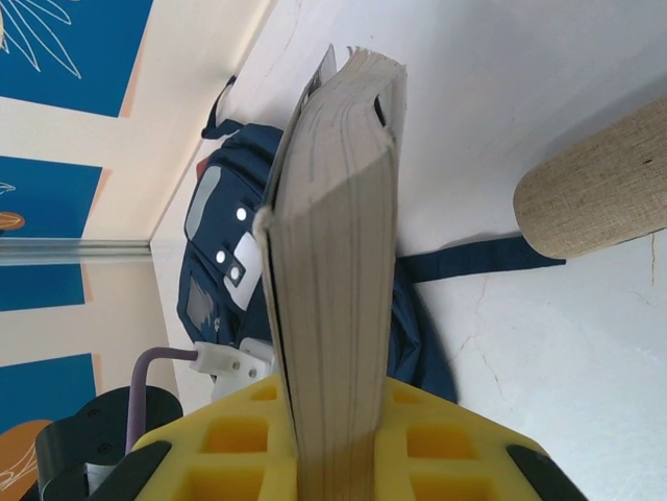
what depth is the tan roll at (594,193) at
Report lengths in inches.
8.9 in
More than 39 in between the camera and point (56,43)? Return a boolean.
false
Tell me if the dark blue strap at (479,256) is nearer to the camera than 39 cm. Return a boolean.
true
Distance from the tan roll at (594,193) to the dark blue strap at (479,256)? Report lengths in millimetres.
98 mm
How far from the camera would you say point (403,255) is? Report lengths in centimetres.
36.8 cm
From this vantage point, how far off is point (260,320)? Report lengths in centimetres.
43.5 cm
